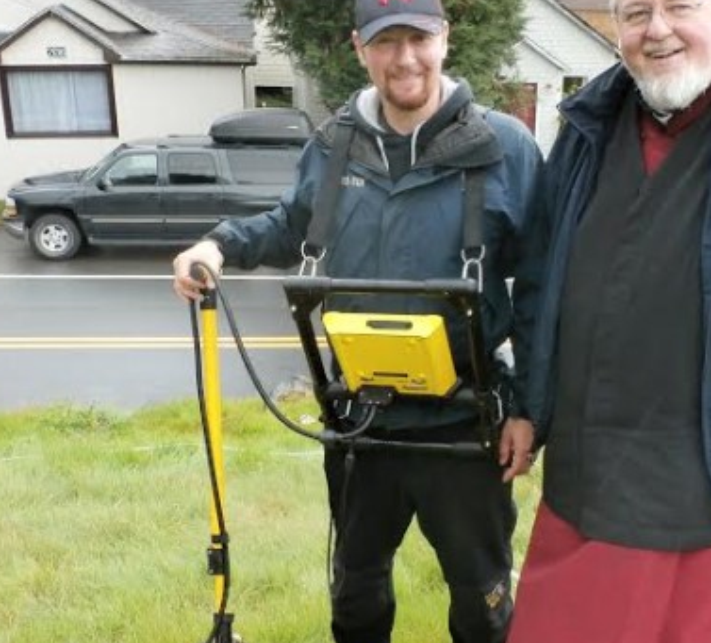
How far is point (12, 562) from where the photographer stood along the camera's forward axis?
4100mm

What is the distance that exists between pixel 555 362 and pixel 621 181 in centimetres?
42

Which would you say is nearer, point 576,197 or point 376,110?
point 576,197

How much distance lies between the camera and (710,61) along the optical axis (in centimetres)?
196

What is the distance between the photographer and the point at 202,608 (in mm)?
3580

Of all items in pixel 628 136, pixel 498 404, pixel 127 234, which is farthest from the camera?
pixel 127 234

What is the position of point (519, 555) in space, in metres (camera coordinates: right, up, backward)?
(0.65, -0.92, -4.03)

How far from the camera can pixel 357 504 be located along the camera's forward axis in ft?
9.22

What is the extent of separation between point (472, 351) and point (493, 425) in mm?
238

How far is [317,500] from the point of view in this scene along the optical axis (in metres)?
4.99

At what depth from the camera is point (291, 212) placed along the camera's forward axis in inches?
110

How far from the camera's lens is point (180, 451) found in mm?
6148

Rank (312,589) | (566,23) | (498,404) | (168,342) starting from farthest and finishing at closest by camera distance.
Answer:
1. (566,23)
2. (168,342)
3. (312,589)
4. (498,404)

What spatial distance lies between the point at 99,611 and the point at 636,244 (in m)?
2.36

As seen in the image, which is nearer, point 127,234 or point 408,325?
point 408,325

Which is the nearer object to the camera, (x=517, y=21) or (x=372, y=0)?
(x=372, y=0)

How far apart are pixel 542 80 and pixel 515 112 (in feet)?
2.90

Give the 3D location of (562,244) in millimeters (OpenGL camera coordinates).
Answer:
(446, 166, -2219)

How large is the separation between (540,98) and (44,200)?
10.5 metres

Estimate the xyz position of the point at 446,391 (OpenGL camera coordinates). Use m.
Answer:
(0.22, -0.17, -2.47)

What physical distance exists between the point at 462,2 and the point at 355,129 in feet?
44.1

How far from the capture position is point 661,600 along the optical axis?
213cm

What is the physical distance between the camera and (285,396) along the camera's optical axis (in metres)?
9.06
